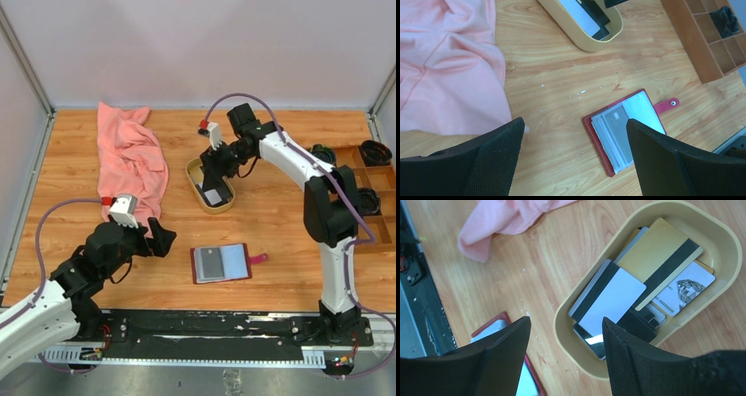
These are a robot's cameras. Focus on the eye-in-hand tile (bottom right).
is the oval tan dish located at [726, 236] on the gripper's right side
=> yes
